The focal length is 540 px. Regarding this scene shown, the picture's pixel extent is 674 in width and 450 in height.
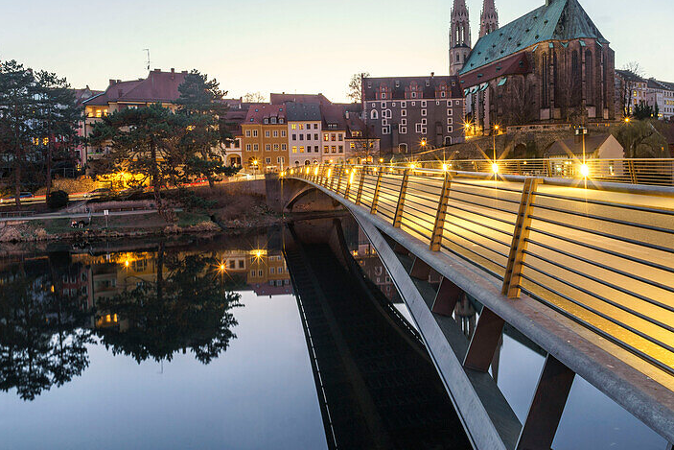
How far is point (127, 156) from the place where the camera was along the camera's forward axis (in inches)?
1695

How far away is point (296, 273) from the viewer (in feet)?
88.9

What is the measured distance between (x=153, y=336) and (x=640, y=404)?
1879cm

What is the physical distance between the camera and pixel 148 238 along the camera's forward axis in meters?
40.4

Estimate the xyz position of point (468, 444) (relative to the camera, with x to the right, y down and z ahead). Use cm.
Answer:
(231, 383, 951)

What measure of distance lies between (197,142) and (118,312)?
25.0 m

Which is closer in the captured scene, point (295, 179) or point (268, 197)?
point (295, 179)

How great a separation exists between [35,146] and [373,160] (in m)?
40.9

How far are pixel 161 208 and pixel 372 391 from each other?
114 ft

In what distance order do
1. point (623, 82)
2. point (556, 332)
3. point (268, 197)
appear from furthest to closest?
point (623, 82) > point (268, 197) > point (556, 332)

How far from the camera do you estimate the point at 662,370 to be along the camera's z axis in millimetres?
2715

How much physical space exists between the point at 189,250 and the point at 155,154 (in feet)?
38.7

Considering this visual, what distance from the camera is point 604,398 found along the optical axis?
10429 millimetres

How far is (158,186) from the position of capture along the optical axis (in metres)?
43.2

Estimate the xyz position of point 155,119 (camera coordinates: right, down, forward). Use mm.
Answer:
(-14137, -8298, 42863)

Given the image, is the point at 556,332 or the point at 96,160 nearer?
the point at 556,332

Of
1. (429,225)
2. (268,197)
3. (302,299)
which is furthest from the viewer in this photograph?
(268,197)

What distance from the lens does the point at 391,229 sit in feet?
28.2

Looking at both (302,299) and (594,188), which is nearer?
(594,188)

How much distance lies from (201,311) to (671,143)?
179 feet

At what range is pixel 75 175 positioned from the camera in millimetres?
60349

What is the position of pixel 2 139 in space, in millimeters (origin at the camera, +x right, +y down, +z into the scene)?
(-26003, -6699, 43300)

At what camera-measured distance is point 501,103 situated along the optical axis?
7473 centimetres
